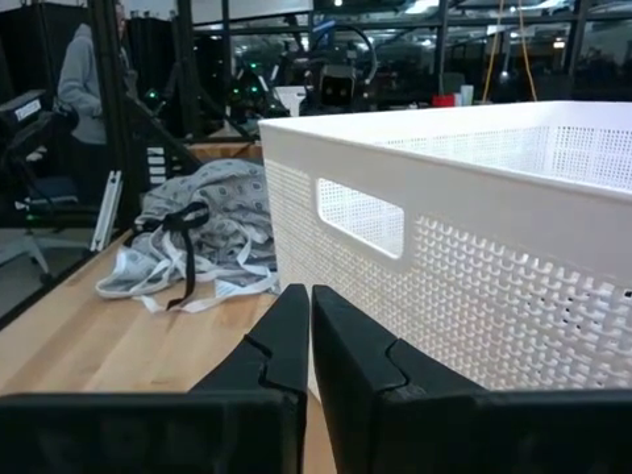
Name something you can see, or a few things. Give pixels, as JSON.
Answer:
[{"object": "person", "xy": [91, 79]}]

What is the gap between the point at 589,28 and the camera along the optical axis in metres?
4.301

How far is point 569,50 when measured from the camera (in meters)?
4.384

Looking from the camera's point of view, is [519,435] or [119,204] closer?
[519,435]

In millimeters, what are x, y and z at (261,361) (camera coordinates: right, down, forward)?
(-9, 19, 67)

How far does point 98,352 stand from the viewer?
40.7 cm

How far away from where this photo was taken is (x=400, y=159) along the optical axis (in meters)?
0.180

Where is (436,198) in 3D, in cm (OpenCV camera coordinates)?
(4.5, -1.5, 16.8)

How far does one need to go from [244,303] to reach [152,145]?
0.393 metres

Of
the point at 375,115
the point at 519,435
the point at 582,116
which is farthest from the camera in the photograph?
the point at 582,116

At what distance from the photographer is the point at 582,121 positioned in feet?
1.556

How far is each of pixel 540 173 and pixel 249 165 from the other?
381mm

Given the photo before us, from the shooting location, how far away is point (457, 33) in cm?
445.0

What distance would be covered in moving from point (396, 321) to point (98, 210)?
2.513 feet

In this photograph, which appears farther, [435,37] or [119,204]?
[435,37]

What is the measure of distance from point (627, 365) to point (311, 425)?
250 mm

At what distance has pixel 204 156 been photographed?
1856mm

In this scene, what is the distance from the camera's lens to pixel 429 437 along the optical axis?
0.045m
